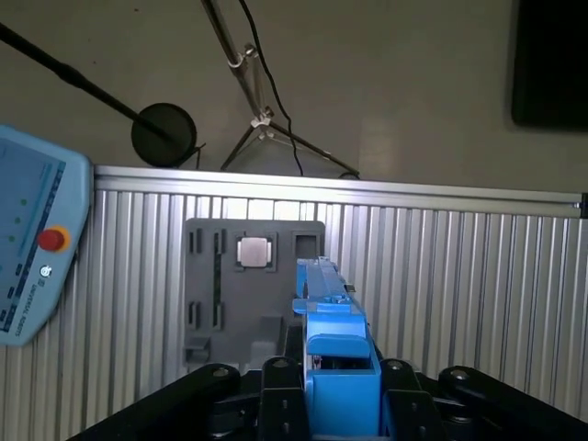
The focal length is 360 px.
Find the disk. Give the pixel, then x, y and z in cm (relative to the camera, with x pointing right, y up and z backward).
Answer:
[328, 317], at (1.0, -2.9, -11.1)

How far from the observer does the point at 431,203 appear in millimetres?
542

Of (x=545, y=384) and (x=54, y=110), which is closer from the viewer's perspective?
(x=545, y=384)

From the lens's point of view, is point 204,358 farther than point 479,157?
No

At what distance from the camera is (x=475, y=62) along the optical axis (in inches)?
52.90

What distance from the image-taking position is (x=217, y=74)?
134.3 centimetres

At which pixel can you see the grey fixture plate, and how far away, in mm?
(231, 295), 535 mm

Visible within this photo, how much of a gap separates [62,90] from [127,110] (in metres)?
0.527

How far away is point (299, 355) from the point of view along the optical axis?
4.39 inches

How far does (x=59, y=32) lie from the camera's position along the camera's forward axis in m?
1.341

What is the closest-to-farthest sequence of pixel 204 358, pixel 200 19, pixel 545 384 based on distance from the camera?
pixel 204 358 → pixel 545 384 → pixel 200 19

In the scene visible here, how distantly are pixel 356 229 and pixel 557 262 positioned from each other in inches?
12.29

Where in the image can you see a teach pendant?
(32,247)

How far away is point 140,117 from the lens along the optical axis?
116.0 centimetres

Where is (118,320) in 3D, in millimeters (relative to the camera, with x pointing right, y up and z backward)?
(-271, -148, -544)

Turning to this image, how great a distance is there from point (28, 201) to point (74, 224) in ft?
0.250

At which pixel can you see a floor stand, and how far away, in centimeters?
(164, 132), 129.7 centimeters

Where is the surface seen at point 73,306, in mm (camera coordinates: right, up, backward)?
(-340, -127, -544)

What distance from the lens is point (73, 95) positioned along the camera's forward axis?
136.1 centimetres

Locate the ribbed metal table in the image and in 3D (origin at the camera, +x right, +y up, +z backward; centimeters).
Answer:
(458,276), at (24.8, -8.1, -54.5)

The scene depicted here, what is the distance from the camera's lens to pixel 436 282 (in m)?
0.544

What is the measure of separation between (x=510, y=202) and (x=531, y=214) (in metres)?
0.038
